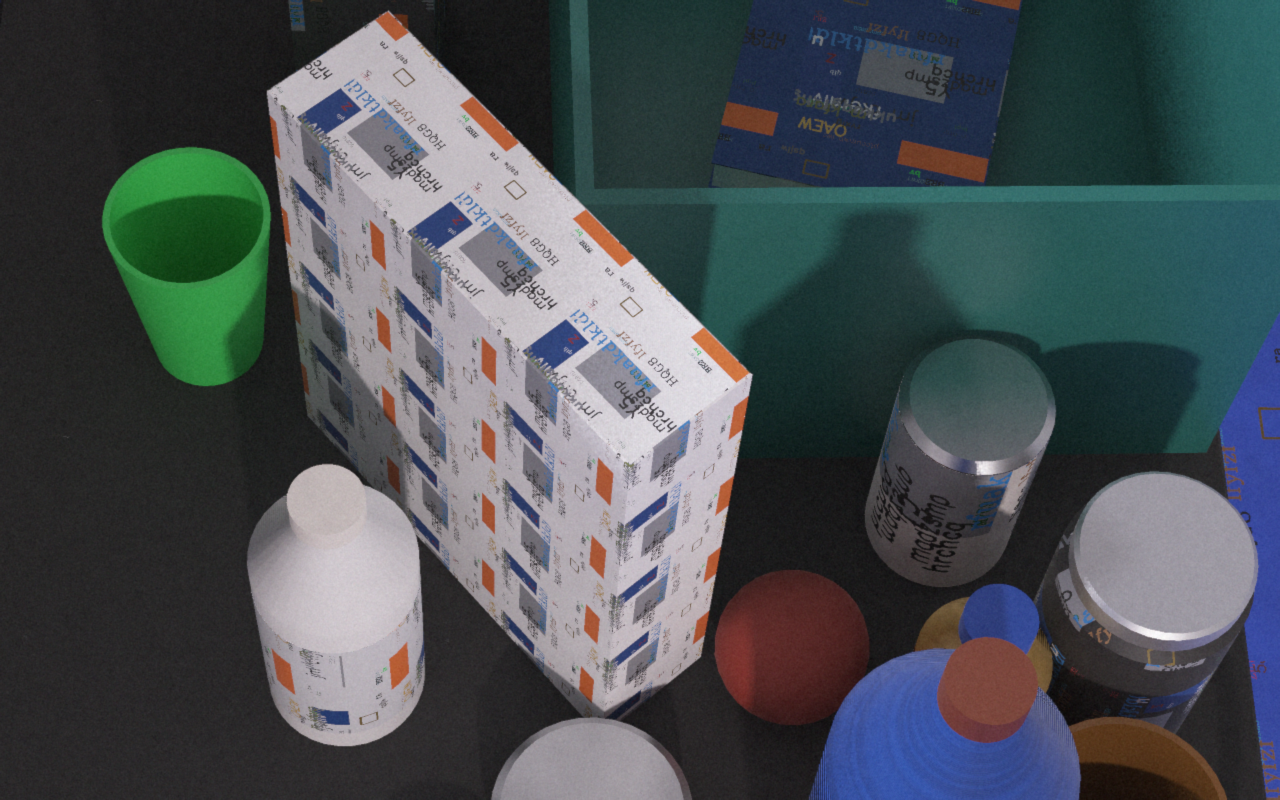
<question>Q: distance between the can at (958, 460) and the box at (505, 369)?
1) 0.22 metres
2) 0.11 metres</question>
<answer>1) 0.22 metres</answer>
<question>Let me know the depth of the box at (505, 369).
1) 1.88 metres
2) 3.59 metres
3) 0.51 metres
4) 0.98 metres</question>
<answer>4) 0.98 metres</answer>
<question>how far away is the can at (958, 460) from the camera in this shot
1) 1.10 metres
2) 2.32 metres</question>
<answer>1) 1.10 metres</answer>
